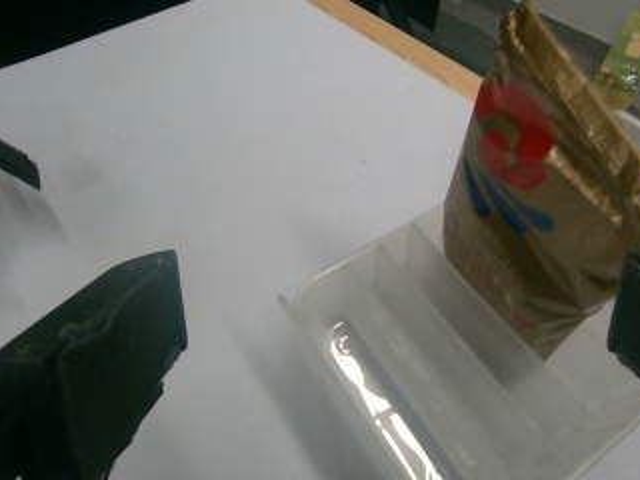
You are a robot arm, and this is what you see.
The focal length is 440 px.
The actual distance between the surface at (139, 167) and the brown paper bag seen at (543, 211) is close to 337 millimeters.
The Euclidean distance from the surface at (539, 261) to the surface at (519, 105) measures 60 millimeters.
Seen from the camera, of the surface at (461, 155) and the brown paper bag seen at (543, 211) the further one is the surface at (461, 155).
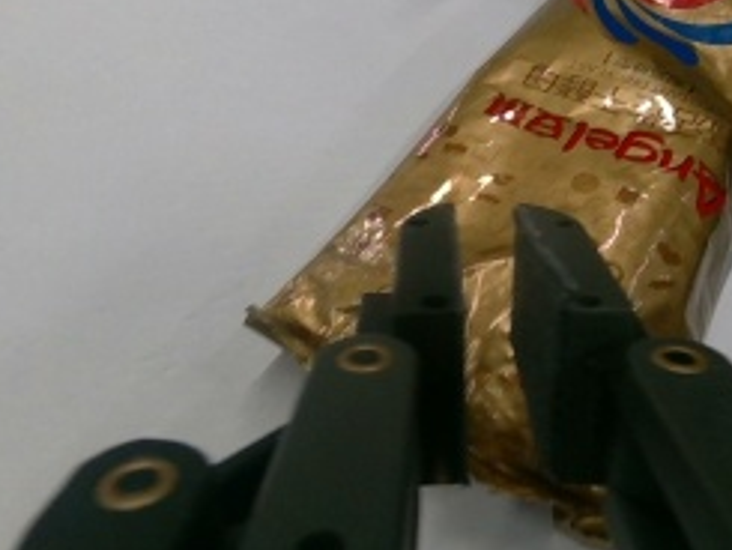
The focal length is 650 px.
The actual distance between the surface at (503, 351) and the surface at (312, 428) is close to 58 millimeters.
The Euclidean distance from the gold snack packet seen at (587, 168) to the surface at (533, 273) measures 64 millimeters.
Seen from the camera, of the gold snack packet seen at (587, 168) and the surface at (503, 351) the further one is the gold snack packet seen at (587, 168).
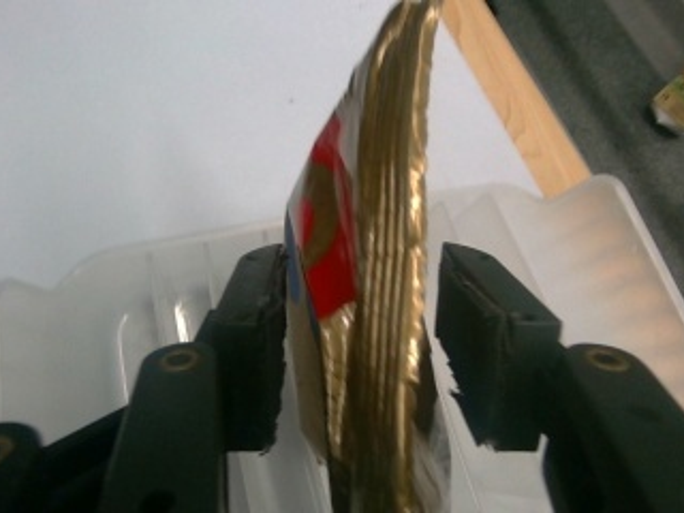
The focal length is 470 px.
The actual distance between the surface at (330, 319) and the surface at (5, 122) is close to 272 millimeters.
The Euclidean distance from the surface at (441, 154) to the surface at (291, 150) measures 95 millimeters.
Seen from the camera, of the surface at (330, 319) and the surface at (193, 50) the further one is the surface at (193, 50).
